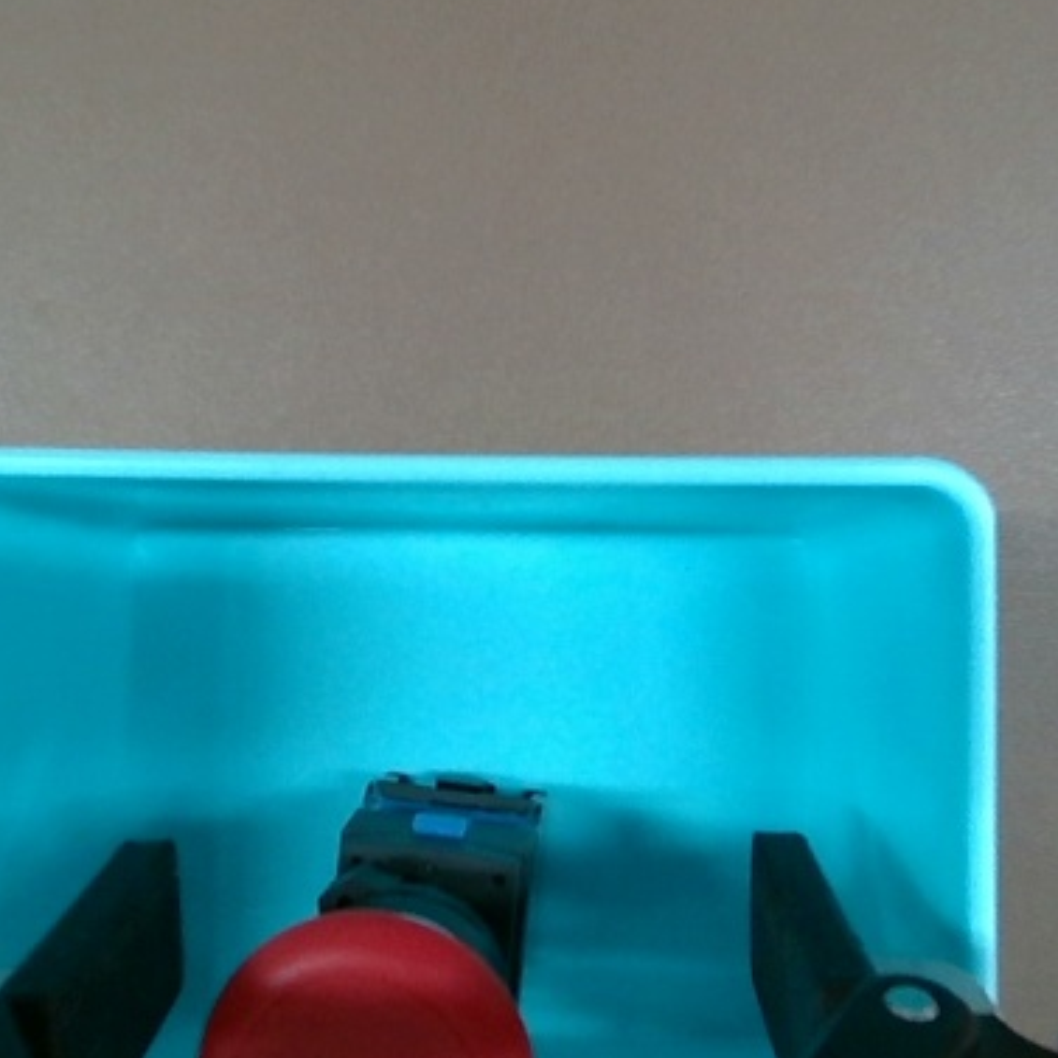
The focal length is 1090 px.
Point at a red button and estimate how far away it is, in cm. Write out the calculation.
Location: (363, 1017)
Endpoints: (211, 1015), (517, 1015)
Apparent size = 517 − 211 = 306 px
Real size ≈ 3.4 cm
Distance from the camera = focal length × real size ÷ apparent size = 1090 × 3.4 ÷ 306 = 12.1 cm
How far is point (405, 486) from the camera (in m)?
0.141
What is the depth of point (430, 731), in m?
0.199
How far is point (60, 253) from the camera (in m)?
0.209
